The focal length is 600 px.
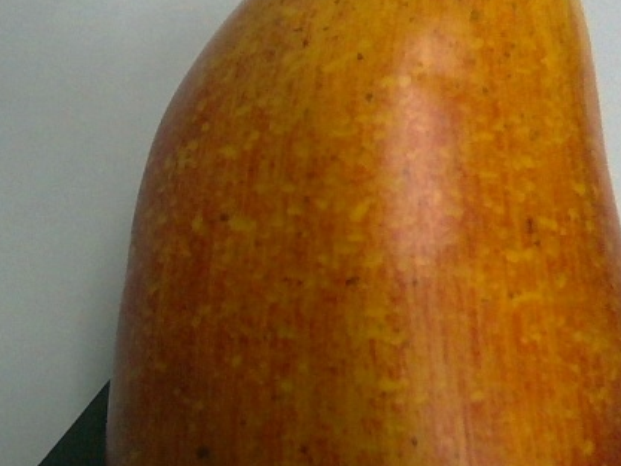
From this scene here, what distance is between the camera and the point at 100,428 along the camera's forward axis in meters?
0.07

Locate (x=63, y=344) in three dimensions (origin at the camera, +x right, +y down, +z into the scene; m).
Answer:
(-0.041, 0.018, 0.098)

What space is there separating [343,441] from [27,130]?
85mm

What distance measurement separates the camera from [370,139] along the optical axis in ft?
0.18

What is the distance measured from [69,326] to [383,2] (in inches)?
2.84

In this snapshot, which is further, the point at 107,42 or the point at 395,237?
the point at 107,42

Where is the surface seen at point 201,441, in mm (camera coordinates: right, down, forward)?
(-10, 20, 57)

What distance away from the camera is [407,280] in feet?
0.18

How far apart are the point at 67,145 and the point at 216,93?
0.06 metres

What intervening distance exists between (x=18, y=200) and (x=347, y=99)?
0.236ft

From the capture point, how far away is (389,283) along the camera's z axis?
5.4 cm

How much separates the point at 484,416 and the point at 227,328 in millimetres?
24

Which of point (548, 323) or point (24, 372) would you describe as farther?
point (24, 372)

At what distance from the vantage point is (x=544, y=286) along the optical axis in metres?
0.06

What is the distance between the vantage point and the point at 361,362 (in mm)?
53

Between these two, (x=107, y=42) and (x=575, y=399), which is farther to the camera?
(x=107, y=42)

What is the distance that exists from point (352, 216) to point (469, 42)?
0.02 m

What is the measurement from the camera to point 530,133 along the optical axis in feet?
0.20

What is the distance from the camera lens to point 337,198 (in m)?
0.06

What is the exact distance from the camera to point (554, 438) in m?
0.05

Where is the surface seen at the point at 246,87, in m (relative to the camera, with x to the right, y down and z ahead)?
(-0.007, -0.015, 0.062)
